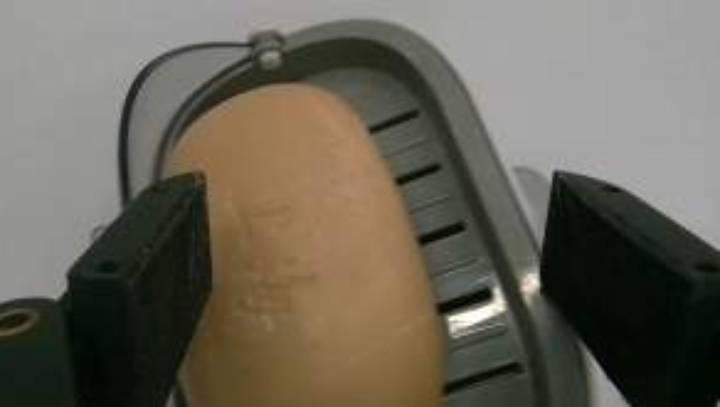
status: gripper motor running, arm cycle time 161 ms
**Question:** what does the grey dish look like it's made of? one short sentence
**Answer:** It looks like it's made of plastic.

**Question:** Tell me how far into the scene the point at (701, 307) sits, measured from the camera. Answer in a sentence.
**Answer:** The point at (701, 307) sits 2.7 inches from the camera.

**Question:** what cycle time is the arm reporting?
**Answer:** 161 ms

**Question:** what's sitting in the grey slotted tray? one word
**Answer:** Soap

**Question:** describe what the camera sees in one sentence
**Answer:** An orange-tan bar of soap with worn engraved characters sits in a grey slotted dish on a pale surface, with black gripper jaws on either side.

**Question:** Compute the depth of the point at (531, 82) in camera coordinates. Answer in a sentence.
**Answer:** The point at (531, 82) appears at a camera distance of 8.2 inches.

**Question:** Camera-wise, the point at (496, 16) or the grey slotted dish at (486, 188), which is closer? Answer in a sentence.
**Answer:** In this photo, of the point at (496, 16) and the grey slotted dish at (486, 188), the one closer to the camera is the grey slotted dish at (486, 188).

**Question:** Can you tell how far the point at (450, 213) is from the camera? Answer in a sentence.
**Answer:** The point at (450, 213) has a depth from the camera of 5.2 inches.

